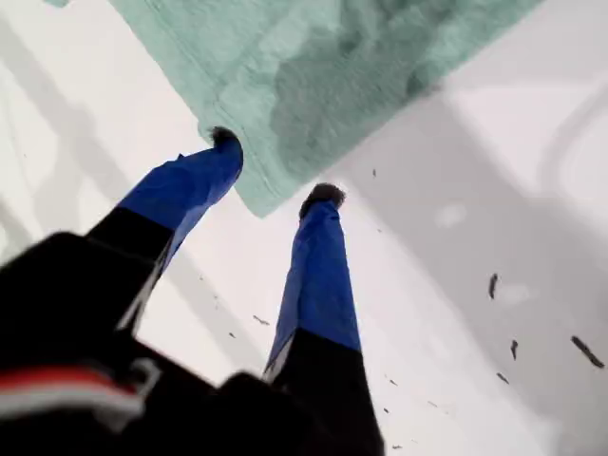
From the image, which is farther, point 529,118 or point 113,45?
point 113,45

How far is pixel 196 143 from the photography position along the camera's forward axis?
236mm

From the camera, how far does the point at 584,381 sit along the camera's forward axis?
0.183 metres

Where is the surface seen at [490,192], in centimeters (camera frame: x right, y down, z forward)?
(6.8, -1.3, 16.7)

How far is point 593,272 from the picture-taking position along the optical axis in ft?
0.530

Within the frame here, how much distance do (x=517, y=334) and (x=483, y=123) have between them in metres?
0.087

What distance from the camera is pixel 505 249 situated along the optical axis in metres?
0.174

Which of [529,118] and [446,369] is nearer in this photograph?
[529,118]

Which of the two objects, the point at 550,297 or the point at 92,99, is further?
the point at 92,99

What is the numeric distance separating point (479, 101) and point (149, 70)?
0.513 feet

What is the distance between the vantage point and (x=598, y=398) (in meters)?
0.183

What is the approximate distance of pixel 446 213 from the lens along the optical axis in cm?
18.0

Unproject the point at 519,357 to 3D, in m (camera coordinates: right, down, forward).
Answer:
(0.089, 0.053, 0.193)

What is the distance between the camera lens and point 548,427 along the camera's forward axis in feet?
0.661

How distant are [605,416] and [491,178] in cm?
10.8

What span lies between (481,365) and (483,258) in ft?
0.177

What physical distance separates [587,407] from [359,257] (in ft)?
0.353

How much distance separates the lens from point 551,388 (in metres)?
0.192

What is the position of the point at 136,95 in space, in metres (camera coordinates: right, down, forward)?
(-0.085, -0.069, 0.243)

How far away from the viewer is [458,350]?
0.677 feet

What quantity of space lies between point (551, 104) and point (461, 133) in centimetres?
2.9
